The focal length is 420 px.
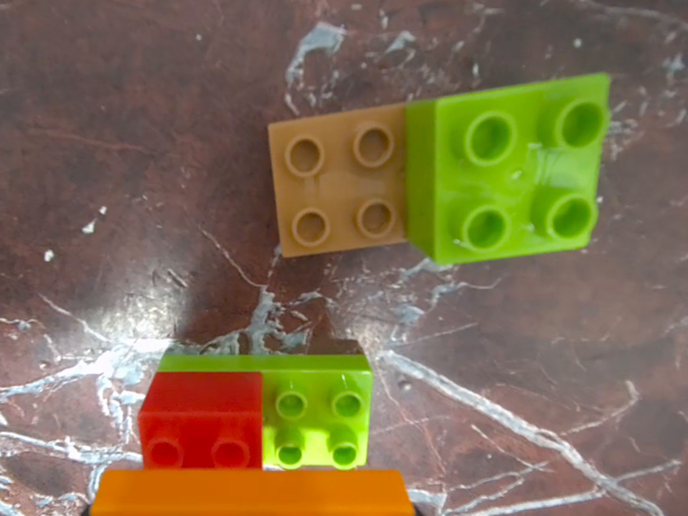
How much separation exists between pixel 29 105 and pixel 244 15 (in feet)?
0.197

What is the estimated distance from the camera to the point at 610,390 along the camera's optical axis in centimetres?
15.1

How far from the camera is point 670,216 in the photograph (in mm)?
138

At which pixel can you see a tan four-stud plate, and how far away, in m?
(339, 177), 0.107 m

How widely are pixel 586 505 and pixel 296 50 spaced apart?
169mm

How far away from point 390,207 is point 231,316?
0.054m

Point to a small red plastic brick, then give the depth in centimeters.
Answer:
(200,420), 9.8 centimeters

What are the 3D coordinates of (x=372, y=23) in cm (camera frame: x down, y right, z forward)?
(-5.3, 0.5, 10.9)

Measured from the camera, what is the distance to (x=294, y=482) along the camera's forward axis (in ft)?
0.275

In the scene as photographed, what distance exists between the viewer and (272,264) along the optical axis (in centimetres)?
12.0

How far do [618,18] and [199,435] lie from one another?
0.139 m

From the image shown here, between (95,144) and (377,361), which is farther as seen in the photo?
(377,361)

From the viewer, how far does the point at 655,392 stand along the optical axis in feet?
0.507

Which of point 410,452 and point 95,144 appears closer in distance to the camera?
point 95,144

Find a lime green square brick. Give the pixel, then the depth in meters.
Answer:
[509, 171], 0.094 meters

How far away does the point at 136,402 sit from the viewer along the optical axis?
12.4 cm

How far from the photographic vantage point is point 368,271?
126 mm

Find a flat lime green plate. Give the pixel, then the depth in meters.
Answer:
[316, 423], 0.124 meters

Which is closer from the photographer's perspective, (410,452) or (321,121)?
(321,121)

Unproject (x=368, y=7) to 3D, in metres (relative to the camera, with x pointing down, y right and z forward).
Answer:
(-0.056, 0.004, 0.108)

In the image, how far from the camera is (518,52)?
11.8 cm
